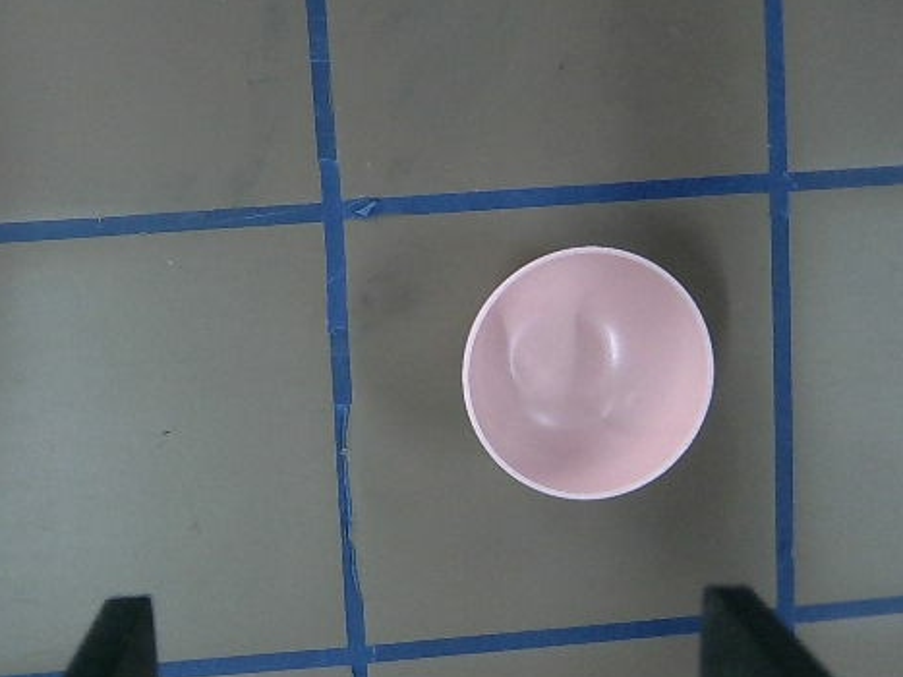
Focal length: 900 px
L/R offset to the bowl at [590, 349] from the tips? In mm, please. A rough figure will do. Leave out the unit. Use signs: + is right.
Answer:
107
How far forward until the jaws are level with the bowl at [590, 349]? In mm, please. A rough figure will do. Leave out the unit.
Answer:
310
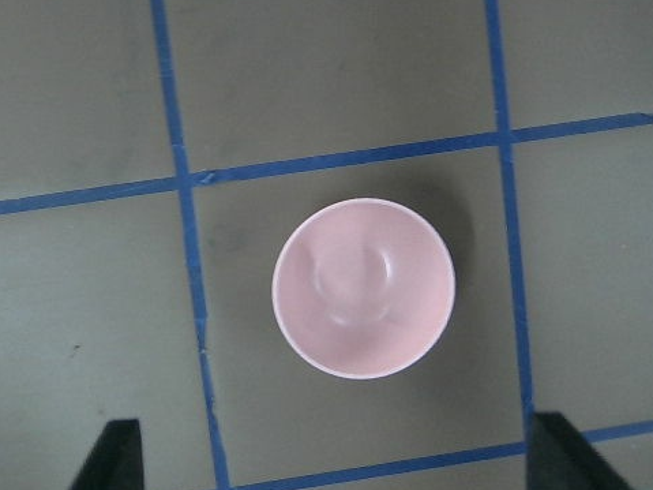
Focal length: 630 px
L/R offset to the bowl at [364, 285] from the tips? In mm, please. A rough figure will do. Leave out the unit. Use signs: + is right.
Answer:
44
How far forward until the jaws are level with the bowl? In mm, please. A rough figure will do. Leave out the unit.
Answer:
301
